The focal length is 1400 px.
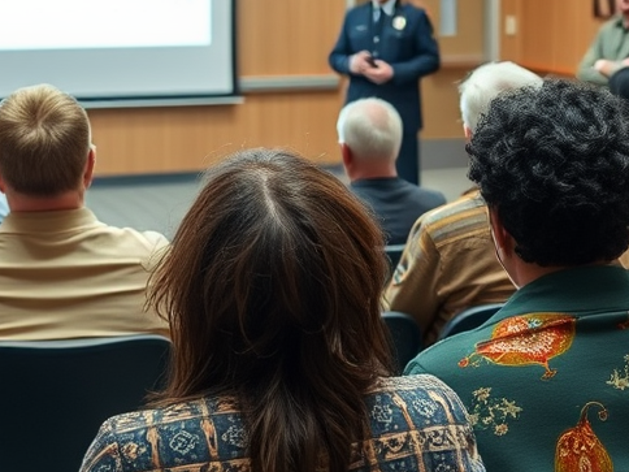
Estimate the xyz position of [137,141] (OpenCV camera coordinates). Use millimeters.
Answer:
(-1242, -663, 9714)

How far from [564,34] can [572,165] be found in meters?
8.59

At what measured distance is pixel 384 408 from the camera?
161cm

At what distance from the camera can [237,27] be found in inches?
386

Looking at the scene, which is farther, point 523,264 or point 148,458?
point 523,264

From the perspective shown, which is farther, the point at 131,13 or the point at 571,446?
the point at 131,13

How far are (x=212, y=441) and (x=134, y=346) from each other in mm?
1128

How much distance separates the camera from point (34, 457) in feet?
8.80

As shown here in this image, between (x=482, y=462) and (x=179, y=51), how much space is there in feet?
27.0

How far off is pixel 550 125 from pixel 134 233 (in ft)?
4.40

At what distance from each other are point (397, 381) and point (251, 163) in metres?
0.31

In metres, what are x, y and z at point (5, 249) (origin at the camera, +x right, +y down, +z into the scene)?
(-0.65, 0.03, 2.91)

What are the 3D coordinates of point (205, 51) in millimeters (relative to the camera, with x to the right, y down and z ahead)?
(-766, -1303, 9788)

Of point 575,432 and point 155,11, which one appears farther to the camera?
point 155,11

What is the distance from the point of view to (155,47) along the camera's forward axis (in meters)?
9.67

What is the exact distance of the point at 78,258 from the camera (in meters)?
2.93

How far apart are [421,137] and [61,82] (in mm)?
2787

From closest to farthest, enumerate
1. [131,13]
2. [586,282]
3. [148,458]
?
1. [148,458]
2. [586,282]
3. [131,13]

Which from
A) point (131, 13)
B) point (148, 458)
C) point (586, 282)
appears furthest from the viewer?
point (131, 13)

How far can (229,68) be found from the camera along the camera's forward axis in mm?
9860

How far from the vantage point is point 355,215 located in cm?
166

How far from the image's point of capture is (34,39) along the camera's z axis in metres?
9.36

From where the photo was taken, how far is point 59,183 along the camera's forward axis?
2965 mm
